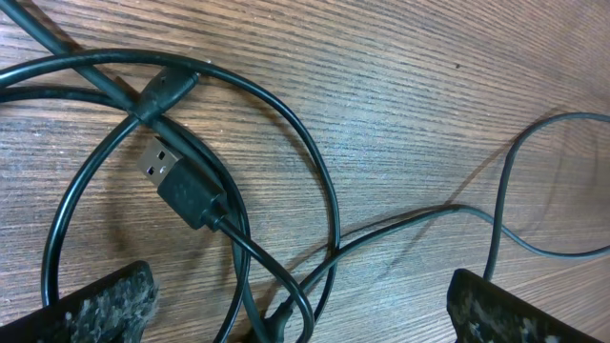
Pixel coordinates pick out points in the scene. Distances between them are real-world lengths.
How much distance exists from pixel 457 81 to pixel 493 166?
0.236 feet

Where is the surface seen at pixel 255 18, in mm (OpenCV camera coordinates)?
(-17, -53, 105)

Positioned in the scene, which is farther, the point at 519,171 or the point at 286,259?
the point at 519,171

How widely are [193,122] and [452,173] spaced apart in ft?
0.480

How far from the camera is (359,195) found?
0.151 m

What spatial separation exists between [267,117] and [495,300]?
3.56 inches

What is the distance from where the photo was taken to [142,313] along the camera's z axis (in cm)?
9.0

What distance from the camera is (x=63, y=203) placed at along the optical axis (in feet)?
0.293

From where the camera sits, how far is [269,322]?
0.140 metres

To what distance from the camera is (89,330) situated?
68 millimetres

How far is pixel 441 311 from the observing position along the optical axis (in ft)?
0.722

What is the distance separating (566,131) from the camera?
0.765 ft

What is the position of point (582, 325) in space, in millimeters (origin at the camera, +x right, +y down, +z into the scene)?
(366, 202, 405)

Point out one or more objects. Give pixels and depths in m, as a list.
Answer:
- USB plug (186, 191): 0.093 m

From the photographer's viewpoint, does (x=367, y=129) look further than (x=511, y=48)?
No

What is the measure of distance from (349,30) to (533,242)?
0.252 metres

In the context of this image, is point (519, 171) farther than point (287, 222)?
Yes

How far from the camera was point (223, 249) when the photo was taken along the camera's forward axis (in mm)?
124
